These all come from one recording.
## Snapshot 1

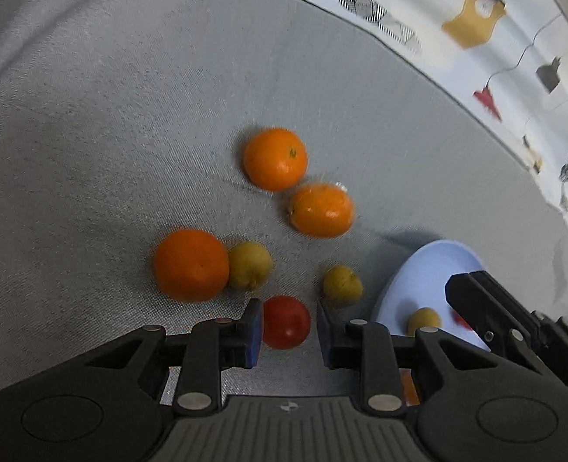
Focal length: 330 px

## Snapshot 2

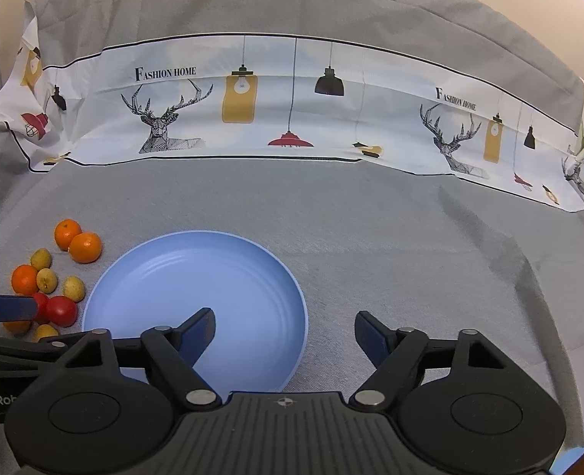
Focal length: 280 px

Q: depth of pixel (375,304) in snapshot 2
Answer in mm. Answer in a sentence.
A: It's 281 mm away.
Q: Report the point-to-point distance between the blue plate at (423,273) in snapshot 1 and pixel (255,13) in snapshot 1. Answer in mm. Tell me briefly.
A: Looks like 263 mm.
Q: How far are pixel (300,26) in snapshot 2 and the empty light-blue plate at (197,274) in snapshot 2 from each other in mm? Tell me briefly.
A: Straight line: 491 mm.
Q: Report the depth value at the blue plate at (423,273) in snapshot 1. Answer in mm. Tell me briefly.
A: Around 256 mm.
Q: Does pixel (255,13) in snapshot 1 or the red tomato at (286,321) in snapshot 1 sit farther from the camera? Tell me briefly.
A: pixel (255,13) in snapshot 1
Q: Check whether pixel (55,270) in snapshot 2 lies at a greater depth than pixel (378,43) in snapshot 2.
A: No
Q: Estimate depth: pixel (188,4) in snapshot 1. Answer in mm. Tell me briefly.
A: Depth: 196 mm.
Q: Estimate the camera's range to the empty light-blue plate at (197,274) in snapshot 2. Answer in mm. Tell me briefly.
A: About 278 mm from the camera.
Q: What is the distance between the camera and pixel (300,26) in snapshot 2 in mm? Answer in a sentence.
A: Pixel (300,26) in snapshot 2 sits about 445 mm away.
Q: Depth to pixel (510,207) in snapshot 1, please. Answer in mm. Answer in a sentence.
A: Pixel (510,207) in snapshot 1 sits about 368 mm away.
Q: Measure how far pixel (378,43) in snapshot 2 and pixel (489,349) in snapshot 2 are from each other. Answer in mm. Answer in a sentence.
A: It comes to 592 mm.
